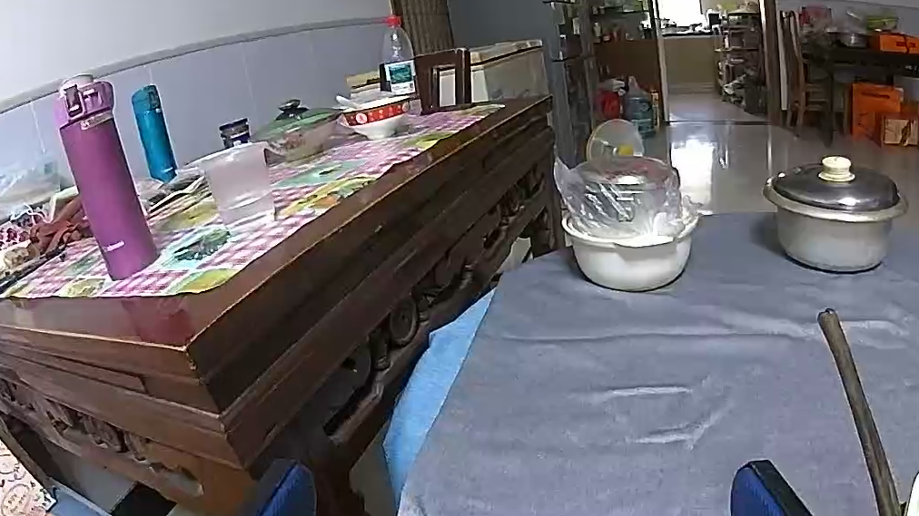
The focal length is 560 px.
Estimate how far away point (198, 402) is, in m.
0.36
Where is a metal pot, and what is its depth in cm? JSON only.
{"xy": [835, 212], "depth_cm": 63.6}
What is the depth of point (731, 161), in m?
3.34
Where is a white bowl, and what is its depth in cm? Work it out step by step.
Location: (617, 266)
Edge pixels: (574, 253), (688, 255)
Size in the image = √((688 − 574)² + (255 − 253)²) = 114 px
True size ≈ 15.1 cm
Depth = focal length × true size / size in the image = 560 × 15.1 / 114 = 74.2 cm
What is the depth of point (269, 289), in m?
0.40
